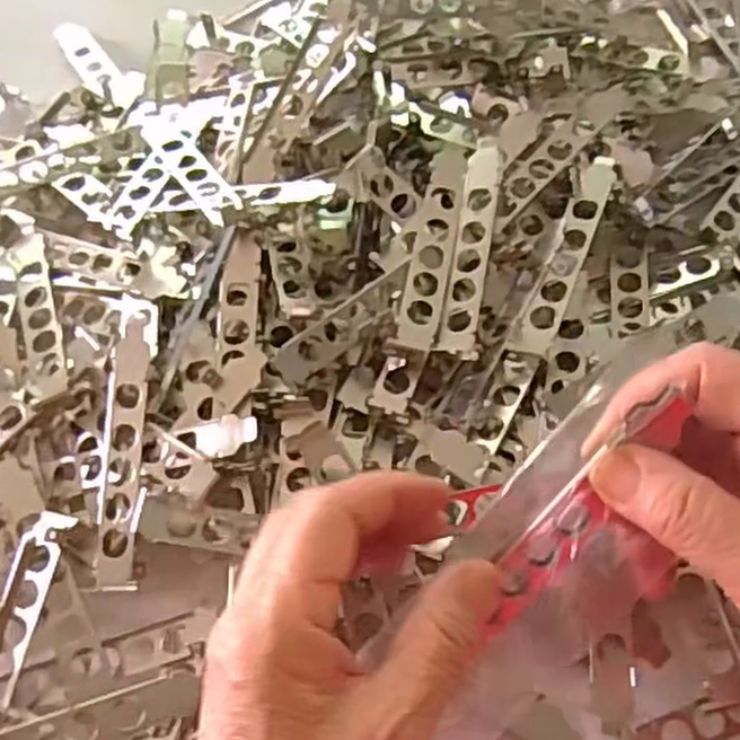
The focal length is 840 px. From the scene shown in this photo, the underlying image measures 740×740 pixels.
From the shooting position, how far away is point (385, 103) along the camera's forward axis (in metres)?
0.458

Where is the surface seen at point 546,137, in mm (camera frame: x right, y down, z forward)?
(93, -121, 441)

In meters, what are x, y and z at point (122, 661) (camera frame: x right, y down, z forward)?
(-0.106, 0.126, 0.364)

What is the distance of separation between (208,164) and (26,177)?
101mm

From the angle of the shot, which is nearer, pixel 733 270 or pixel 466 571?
pixel 466 571

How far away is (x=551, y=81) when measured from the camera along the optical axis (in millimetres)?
480

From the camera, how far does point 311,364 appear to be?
395 millimetres

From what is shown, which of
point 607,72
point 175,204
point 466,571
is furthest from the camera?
point 607,72

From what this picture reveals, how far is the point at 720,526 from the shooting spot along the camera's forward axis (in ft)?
0.798

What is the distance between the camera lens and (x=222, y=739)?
24.4 centimetres

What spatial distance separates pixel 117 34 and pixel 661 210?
1.250 feet

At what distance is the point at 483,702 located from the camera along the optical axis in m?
0.337

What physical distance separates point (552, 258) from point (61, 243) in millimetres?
252

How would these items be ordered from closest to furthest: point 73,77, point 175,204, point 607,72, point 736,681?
point 736,681, point 175,204, point 607,72, point 73,77

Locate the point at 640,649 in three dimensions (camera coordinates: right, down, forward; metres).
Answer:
(0.118, 0.122, 0.352)

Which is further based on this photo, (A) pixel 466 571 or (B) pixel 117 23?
(B) pixel 117 23

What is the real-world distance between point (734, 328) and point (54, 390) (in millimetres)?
320

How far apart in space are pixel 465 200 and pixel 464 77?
0.101m

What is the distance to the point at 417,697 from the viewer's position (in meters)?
0.245

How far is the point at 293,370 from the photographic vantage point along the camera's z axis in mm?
393

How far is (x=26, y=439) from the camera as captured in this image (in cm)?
39.6

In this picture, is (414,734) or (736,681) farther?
(736,681)

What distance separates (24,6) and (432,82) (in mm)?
300
